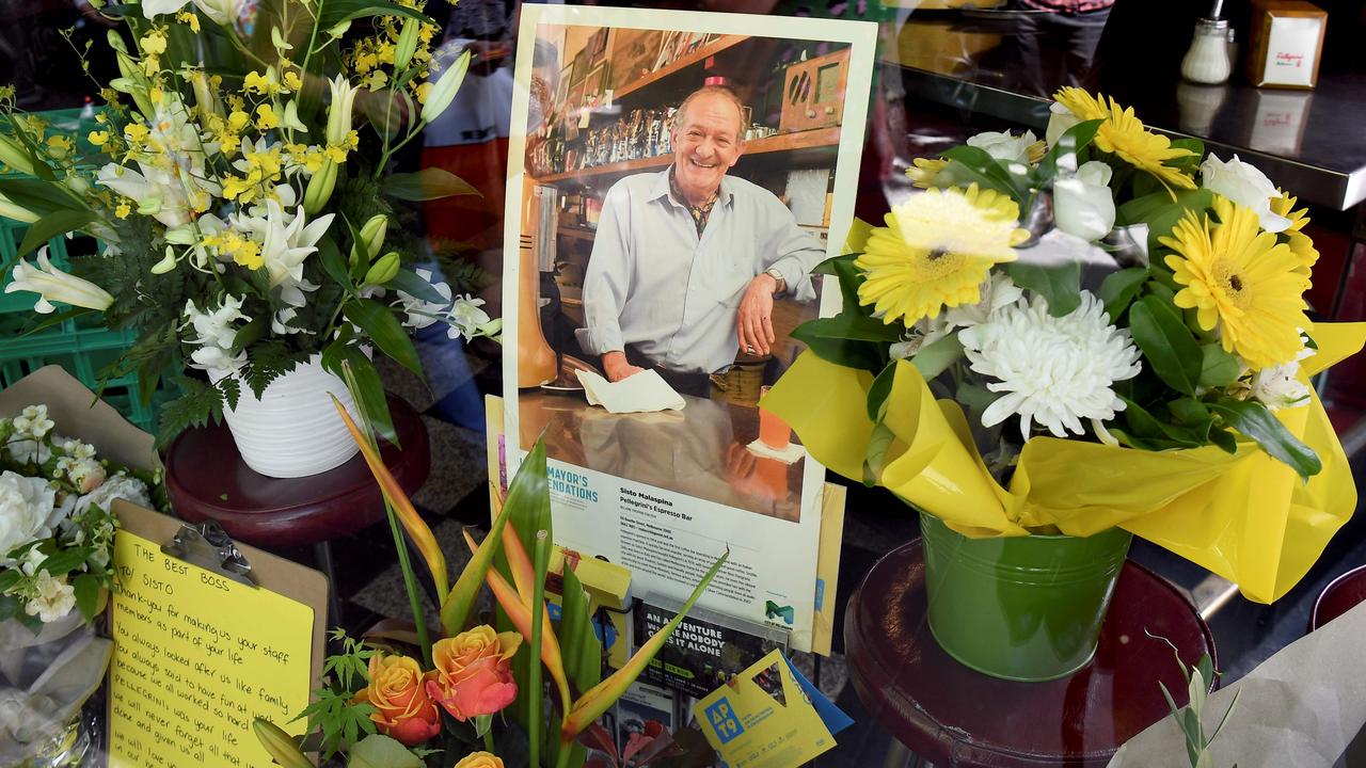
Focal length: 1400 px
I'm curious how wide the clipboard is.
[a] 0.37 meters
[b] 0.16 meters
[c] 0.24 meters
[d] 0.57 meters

c

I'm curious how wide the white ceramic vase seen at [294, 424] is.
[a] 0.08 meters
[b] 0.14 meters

b

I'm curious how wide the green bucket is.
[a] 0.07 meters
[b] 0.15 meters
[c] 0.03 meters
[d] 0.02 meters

b

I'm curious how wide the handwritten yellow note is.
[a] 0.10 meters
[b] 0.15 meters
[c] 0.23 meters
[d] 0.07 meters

c

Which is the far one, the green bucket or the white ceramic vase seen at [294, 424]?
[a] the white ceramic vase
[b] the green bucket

a

